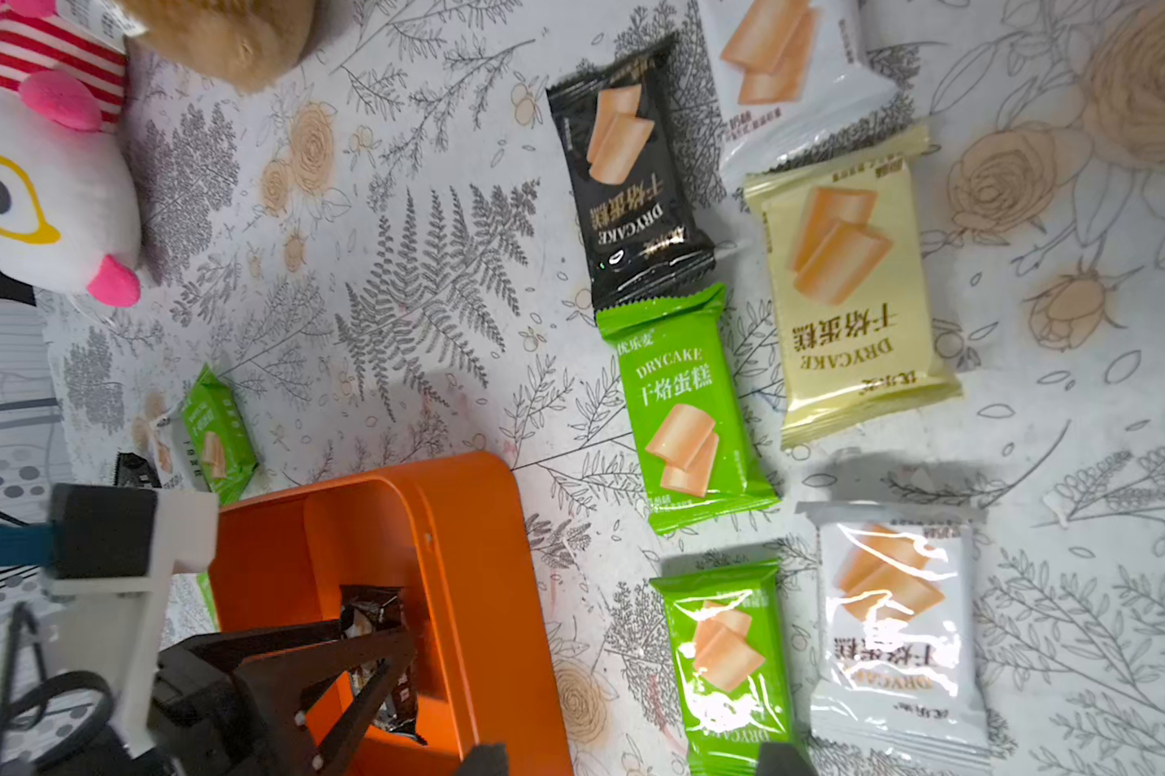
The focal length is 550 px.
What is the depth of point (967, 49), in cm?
15.6
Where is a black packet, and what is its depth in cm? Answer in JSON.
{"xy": [646, 244], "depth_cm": 19.5}
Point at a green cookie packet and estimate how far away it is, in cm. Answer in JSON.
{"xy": [223, 450], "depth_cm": 36.9}
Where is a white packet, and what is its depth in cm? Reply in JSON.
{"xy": [797, 84], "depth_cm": 16.5}
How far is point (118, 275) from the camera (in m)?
0.380
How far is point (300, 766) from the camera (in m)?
0.228
